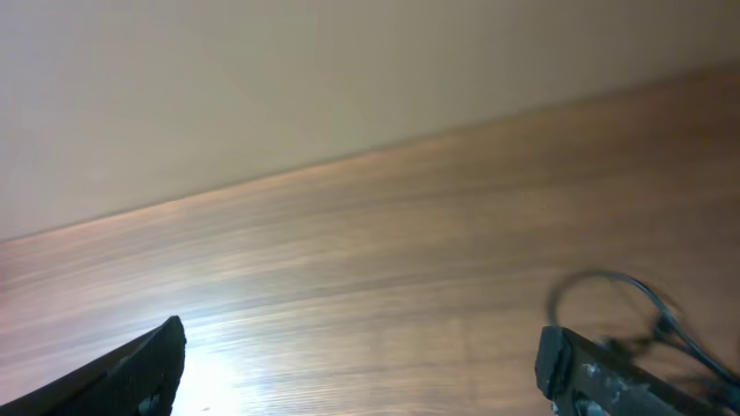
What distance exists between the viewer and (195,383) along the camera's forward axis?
1.580 ft

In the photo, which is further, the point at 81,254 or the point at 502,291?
the point at 81,254

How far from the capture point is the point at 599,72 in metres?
0.530

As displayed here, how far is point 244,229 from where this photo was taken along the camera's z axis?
23.47 inches

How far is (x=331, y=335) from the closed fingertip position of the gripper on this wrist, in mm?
400

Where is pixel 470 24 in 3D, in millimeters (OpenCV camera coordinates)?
(127, -223, 456)

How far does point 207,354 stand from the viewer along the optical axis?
499 mm

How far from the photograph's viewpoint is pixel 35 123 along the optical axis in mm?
517

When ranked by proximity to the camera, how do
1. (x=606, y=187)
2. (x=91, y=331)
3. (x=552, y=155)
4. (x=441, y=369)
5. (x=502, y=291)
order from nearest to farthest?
(x=441, y=369) < (x=502, y=291) < (x=606, y=187) < (x=552, y=155) < (x=91, y=331)

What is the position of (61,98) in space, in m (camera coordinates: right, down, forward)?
(-0.402, -0.143, 0.490)

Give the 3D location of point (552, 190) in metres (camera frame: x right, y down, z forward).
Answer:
(0.248, -0.023, 0.499)

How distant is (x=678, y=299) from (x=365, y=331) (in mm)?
345

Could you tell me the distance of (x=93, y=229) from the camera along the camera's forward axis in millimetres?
688

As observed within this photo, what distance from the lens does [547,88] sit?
54.5 cm

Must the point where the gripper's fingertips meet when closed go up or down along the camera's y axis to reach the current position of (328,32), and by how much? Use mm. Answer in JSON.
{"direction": "up", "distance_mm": 244}

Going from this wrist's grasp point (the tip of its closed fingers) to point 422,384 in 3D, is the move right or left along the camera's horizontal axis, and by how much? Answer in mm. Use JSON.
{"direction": "right", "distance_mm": 63}

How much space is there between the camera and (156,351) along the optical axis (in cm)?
8.3

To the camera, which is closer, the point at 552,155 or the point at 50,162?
the point at 552,155

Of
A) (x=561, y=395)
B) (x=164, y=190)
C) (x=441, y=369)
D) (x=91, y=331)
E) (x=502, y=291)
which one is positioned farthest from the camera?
(x=164, y=190)

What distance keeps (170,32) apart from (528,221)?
0.493m

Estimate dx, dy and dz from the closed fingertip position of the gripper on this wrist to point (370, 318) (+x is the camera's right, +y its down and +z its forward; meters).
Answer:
(0.006, 0.105, 0.376)

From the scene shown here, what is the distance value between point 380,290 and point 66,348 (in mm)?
491

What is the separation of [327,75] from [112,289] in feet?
1.588

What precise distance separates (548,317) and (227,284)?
429 mm

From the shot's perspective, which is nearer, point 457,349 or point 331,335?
point 457,349

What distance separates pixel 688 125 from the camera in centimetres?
49.8

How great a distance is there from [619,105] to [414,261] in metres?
0.380
